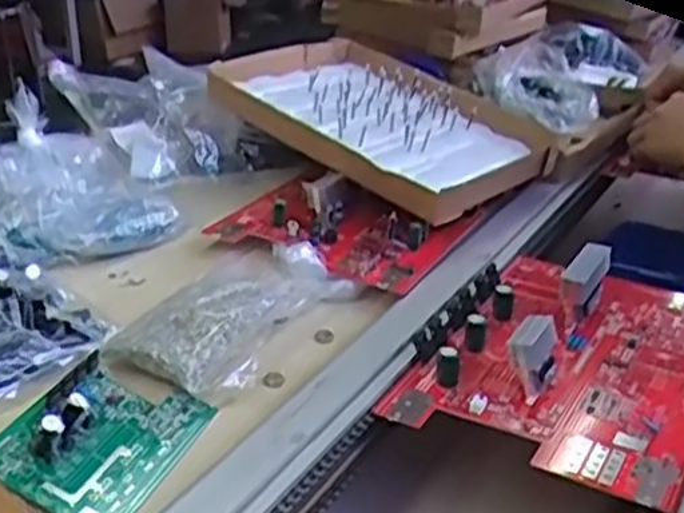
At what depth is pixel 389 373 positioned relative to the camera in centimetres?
63.7

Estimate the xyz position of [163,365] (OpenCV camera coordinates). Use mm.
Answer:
(-124, 76, 617)

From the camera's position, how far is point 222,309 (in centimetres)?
66.5

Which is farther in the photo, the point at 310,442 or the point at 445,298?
the point at 445,298

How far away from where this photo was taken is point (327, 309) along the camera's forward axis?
0.739 metres

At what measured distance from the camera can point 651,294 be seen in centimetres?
76.1

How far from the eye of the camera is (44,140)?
848mm

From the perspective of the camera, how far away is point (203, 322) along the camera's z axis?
2.120 ft

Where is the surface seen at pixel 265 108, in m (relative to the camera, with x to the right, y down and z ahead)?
(-0.078, -0.150, 0.901)

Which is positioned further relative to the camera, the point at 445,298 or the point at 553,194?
the point at 553,194

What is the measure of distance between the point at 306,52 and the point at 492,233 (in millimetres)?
351

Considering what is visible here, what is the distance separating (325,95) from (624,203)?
19.19 inches

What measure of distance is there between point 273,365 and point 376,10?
0.727m

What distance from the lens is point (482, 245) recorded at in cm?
82.6

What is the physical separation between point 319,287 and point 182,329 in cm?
14.8

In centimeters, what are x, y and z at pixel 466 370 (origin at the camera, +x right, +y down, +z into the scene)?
(9.5, 8.7, 67.5)

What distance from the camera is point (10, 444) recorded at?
1.746 ft

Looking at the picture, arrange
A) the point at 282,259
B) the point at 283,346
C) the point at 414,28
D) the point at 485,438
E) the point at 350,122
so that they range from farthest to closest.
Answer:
the point at 414,28
the point at 350,122
the point at 282,259
the point at 283,346
the point at 485,438

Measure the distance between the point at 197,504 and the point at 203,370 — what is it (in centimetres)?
12.9

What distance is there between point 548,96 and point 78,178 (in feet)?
2.062

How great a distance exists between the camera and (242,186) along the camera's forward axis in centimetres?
101.2

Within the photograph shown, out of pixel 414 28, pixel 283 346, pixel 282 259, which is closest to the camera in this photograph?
pixel 283 346

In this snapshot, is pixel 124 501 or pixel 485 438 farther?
pixel 485 438
